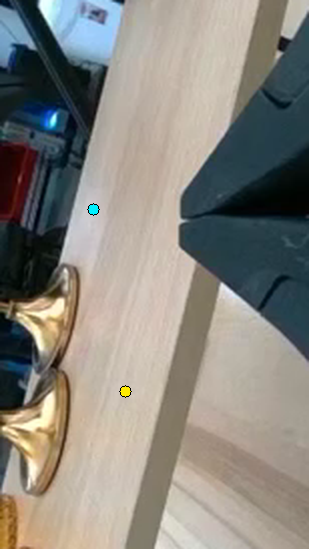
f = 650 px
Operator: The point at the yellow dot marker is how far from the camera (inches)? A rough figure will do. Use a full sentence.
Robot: Seen from the camera, the point at the yellow dot marker lies at a depth of 10 inches.
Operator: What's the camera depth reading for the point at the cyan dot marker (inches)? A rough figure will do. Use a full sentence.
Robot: Along the camera's viewing axis, the point at the cyan dot marker is 15 inches out.
